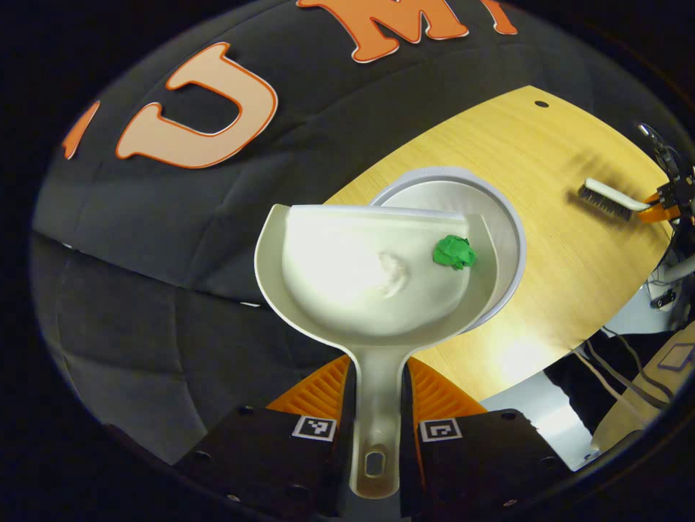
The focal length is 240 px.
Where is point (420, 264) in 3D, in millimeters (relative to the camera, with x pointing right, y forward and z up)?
(55, 167, -3)

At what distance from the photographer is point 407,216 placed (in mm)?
172

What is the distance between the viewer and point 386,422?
8.8 centimetres

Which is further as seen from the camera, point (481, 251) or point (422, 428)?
point (481, 251)

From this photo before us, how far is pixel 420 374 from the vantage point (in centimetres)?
10.5

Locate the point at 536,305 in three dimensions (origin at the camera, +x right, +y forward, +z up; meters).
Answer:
(0.294, 0.267, -0.080)

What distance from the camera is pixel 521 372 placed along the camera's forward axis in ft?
0.83

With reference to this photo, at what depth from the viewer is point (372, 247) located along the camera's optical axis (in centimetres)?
17.4

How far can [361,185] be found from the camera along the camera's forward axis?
0.49m

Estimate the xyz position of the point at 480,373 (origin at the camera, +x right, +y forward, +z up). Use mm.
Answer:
(216, 296, -215)

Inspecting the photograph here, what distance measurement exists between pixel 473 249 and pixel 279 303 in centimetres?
15.0

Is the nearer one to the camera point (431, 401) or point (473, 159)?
point (431, 401)

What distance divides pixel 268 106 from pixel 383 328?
34.8 cm

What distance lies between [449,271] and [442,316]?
1.54 inches

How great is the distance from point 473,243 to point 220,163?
38.3 centimetres

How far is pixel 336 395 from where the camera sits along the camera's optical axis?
9.1 cm

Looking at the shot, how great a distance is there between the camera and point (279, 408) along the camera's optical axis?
77 millimetres

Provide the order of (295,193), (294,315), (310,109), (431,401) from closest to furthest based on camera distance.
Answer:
(431,401) < (294,315) < (310,109) < (295,193)

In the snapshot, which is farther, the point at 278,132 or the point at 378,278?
the point at 278,132

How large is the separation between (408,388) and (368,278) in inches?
3.72

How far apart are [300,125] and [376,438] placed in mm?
426

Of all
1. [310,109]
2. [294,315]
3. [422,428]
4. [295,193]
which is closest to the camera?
[422,428]

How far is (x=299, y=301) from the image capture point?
0.16m
